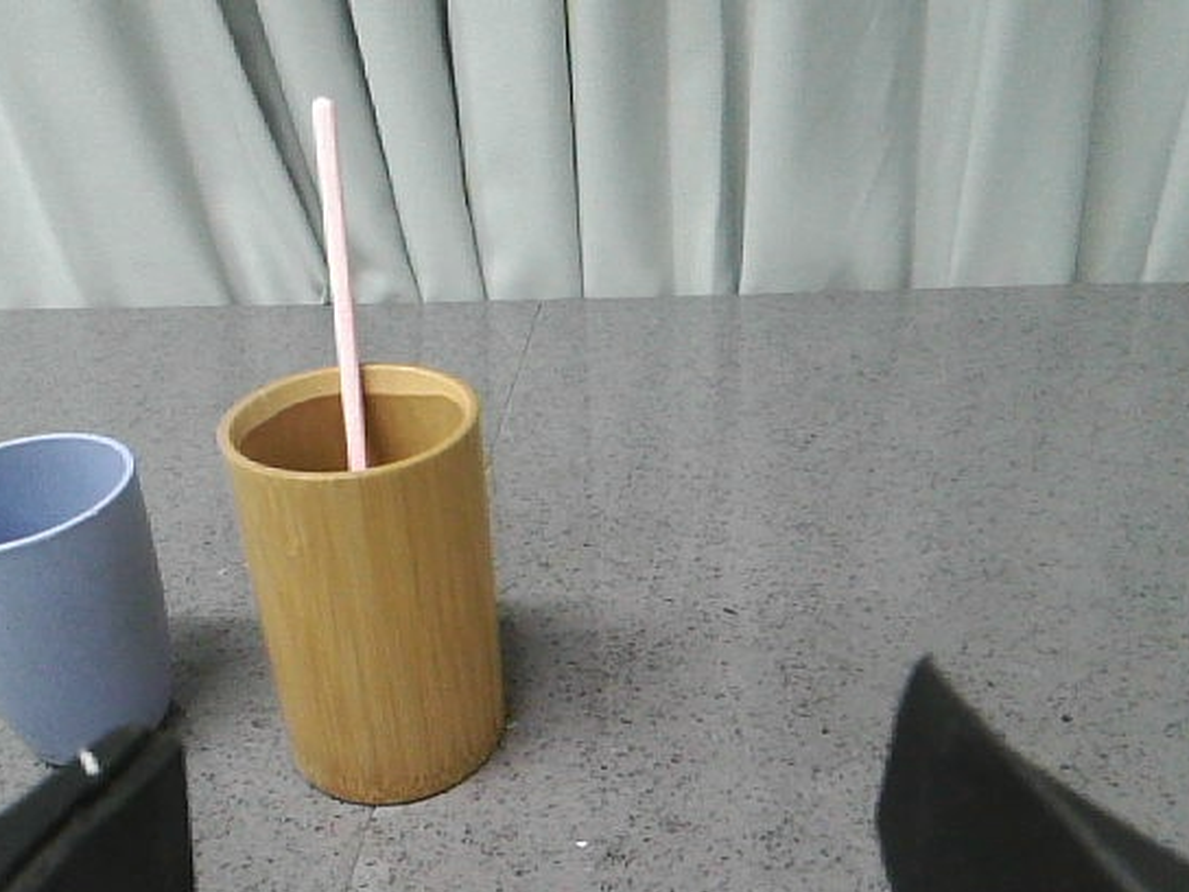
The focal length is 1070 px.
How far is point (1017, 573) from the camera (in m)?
0.46
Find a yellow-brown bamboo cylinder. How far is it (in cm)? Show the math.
Position in the image: (372, 578)
Endpoints: (256, 596), (493, 572)
Span in pixels = sqrt((493 - 256)**2 + (596 - 572)**2) = 238 px
Actual span ~ 7.7 cm
Depth = focal length * actual span / span in pixels = 1070 * 7.7 / 238 = 34.6 cm
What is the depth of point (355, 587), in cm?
32.3
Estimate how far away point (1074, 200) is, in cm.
68.6
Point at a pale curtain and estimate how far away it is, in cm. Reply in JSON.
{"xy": [798, 132], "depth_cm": 68.8}
